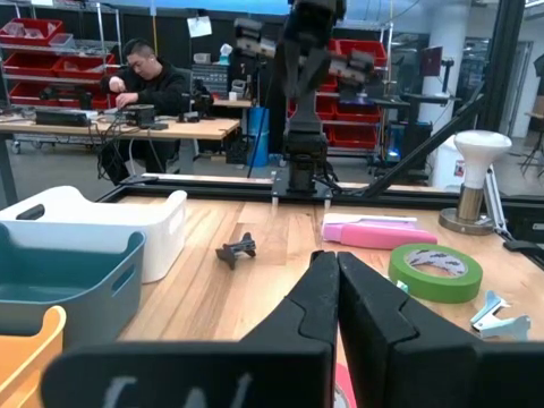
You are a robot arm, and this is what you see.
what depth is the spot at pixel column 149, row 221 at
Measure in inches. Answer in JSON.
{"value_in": 17.1}
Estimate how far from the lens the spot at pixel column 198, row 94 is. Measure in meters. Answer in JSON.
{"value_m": 2.518}
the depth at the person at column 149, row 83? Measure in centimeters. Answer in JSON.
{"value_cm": 247.0}
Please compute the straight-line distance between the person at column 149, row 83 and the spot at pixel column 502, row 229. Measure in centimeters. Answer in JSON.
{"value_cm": 236.5}
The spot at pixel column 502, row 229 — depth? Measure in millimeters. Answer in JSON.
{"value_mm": 611}
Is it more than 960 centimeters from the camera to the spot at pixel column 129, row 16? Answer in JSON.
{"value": false}
